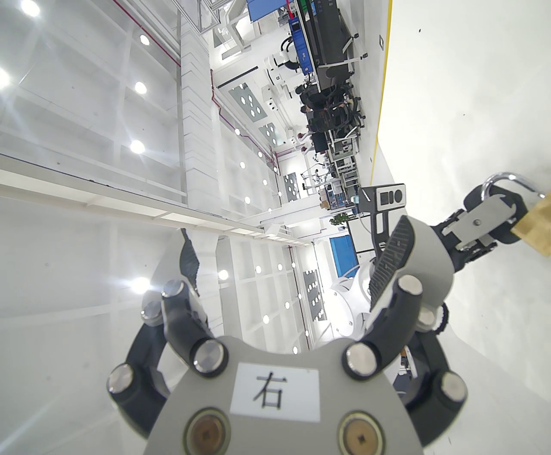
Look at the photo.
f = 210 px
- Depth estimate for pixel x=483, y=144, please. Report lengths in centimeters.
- The depth is 21.9 centimeters.
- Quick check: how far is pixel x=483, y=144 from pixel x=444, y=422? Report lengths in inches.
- Roughly 11.3 inches.
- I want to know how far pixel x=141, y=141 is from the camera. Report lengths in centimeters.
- Roughly 316.0 centimeters.
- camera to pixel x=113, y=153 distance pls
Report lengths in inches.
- Approximately 107.8 inches.
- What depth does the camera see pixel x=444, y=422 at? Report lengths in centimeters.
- Looks like 5.3 centimeters.
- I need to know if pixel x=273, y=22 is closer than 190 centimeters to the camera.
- No.
